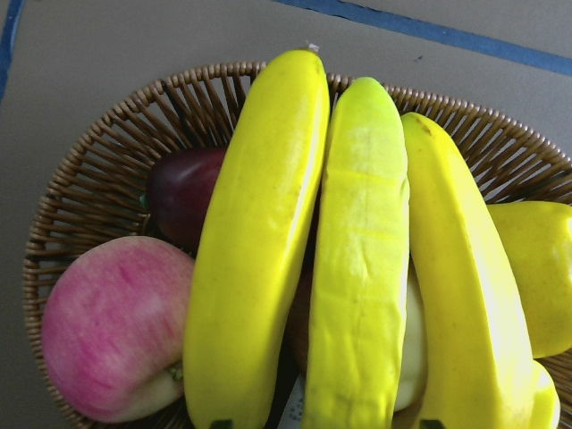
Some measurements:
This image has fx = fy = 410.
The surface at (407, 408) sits 172 millimetres from the camera.
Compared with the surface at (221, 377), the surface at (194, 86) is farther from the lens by 55 millimetres.
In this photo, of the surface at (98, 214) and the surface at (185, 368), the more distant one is the surface at (98, 214).
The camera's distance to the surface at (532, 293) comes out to 175 millimetres.
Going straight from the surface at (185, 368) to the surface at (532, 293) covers 146 millimetres.
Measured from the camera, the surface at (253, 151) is 154 millimetres away.
